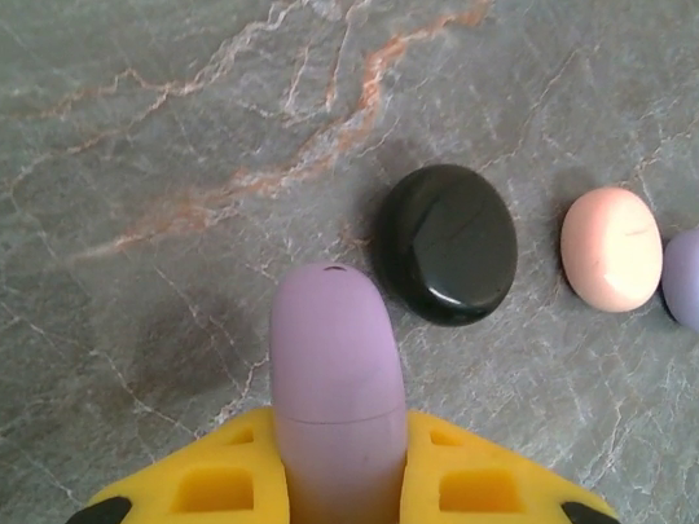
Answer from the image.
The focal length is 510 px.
From the lens, the surface at column 410, row 454 is about 0.07m away.
The surface at column 363, row 35 lies at roughly 0.16m from the camera.
The nearer to the camera, of the black case at column 447, row 260 and the lavender case at column 333, row 383, is the lavender case.
The estimated distance from the lavender case at column 333, row 383 to the black case at column 447, row 260 is 0.08m.
In this image, the depth of the pink case at column 611, row 249 is roughly 0.19m.
The camera's distance to the grey marbled table at column 97, row 111 comes out to 0.12m.
